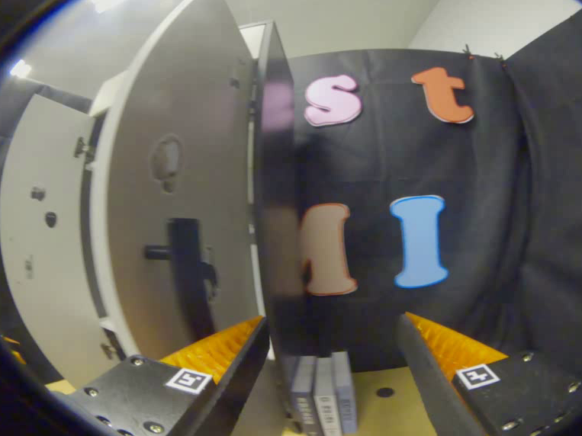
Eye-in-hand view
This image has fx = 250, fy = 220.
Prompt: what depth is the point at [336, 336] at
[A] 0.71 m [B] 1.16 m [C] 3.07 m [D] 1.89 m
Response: [A] 0.71 m

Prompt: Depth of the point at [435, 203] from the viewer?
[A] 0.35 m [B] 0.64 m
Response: [B] 0.64 m

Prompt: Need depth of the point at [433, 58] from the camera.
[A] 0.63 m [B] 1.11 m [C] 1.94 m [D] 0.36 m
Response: [A] 0.63 m

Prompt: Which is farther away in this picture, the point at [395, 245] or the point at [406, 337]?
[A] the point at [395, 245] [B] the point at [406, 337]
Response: [A] the point at [395, 245]

